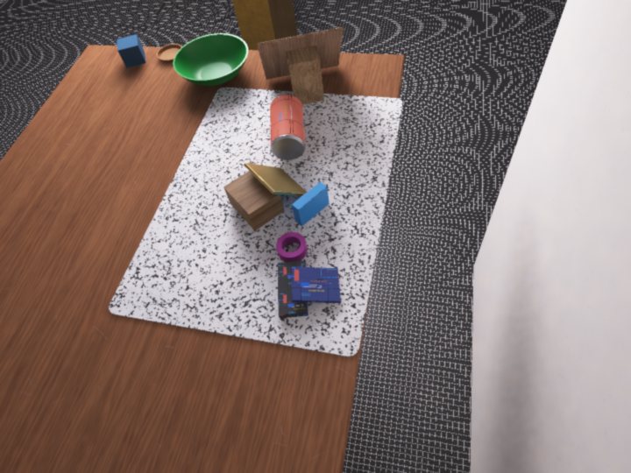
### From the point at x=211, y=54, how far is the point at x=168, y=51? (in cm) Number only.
13.1

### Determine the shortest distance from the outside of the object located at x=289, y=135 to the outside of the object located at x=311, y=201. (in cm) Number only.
10.5

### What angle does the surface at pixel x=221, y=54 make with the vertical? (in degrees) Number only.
53

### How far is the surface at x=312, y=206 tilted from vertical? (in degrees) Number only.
0

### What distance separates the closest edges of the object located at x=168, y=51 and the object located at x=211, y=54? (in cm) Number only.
5.1

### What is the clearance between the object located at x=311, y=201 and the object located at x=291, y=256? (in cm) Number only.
2.5

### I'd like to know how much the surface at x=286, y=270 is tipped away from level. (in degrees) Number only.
0

